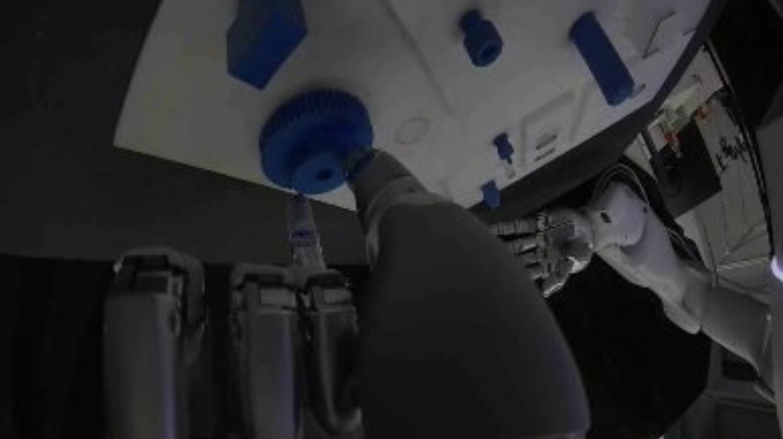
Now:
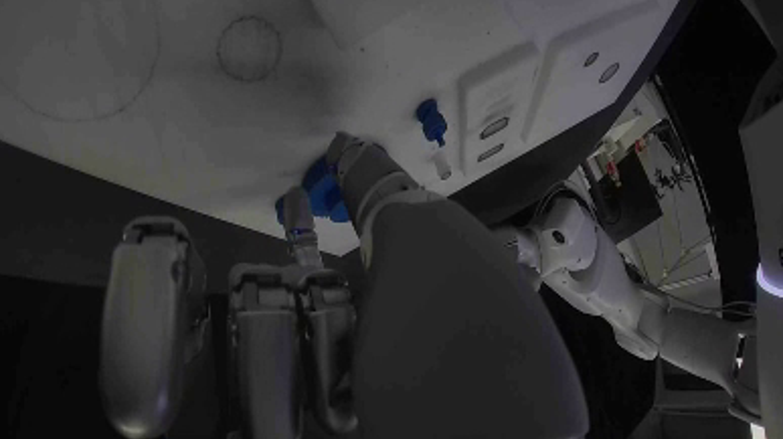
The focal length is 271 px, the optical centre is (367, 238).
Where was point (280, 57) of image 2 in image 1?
[424, 130]
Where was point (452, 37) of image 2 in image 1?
[517, 103]
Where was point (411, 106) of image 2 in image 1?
[490, 138]
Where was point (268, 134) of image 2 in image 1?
[407, 165]
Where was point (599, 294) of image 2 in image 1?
[646, 268]
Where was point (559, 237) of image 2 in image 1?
[606, 218]
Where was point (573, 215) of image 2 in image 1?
[617, 199]
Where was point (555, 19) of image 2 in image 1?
[587, 74]
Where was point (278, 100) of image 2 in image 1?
[417, 149]
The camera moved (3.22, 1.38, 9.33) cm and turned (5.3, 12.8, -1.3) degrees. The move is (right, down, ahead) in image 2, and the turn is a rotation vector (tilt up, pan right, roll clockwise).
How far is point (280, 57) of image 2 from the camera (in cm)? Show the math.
Match in image 1: (424, 130)
Lens distortion: too large to triangulate
Estimated depth ≈ 9.1 cm
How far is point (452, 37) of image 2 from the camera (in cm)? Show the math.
Match in image 1: (517, 103)
Lens distortion: too large to triangulate
Estimated depth ≈ 11.1 cm
